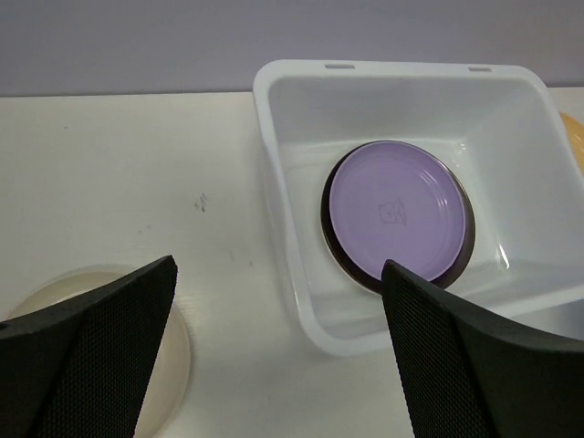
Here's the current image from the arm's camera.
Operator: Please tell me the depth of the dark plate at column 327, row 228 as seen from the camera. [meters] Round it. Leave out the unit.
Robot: 0.45
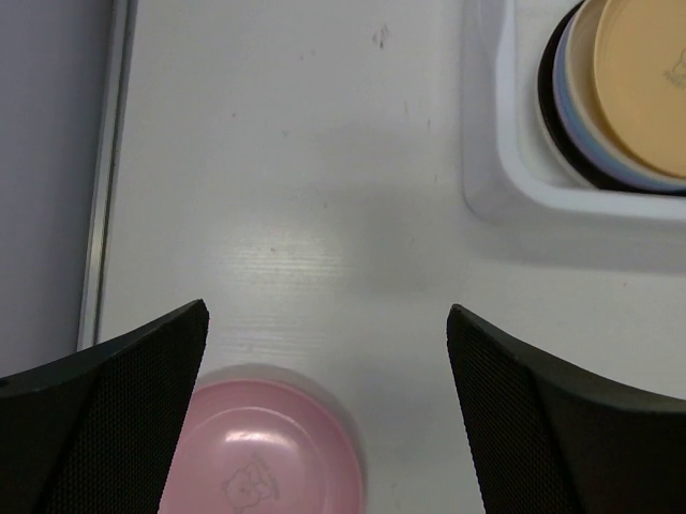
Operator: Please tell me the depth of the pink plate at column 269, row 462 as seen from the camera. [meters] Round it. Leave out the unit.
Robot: 0.37
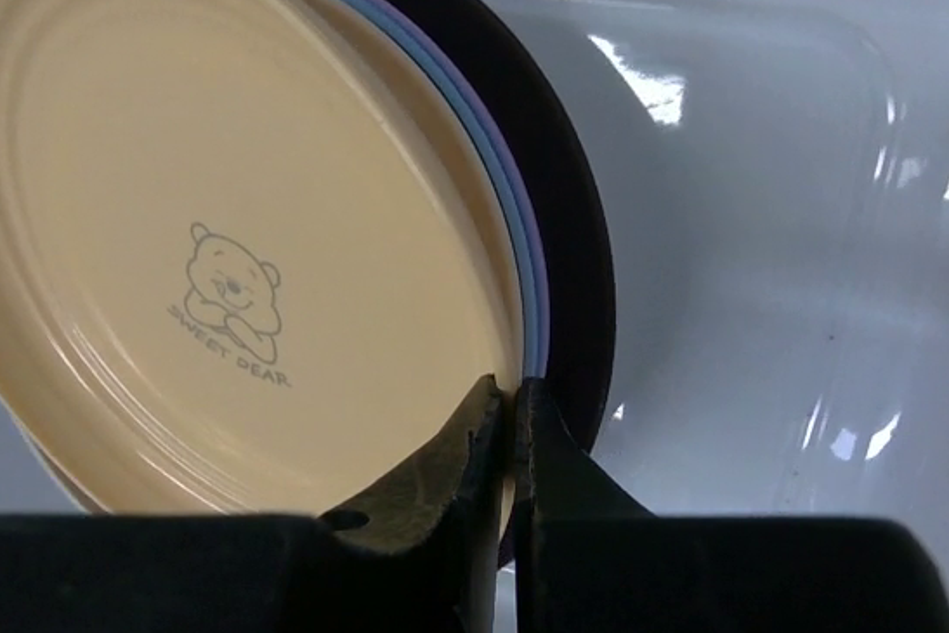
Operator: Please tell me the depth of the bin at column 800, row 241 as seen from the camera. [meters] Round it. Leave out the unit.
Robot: 0.22
